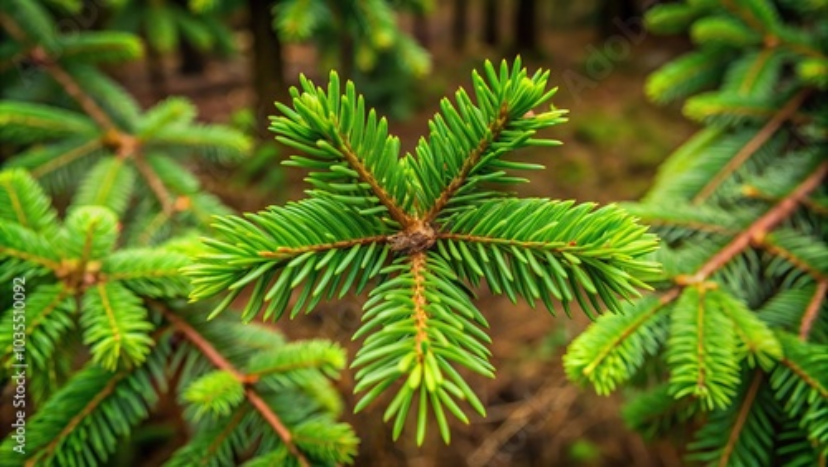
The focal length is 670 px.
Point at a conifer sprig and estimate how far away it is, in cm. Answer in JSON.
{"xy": [421, 235], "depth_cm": 23.0}
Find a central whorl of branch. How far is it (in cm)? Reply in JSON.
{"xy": [413, 239], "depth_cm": 22.9}
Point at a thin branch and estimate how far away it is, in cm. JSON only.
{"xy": [320, 247], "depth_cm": 21.9}
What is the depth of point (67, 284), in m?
0.299
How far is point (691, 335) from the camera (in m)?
0.281
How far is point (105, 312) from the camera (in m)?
0.283
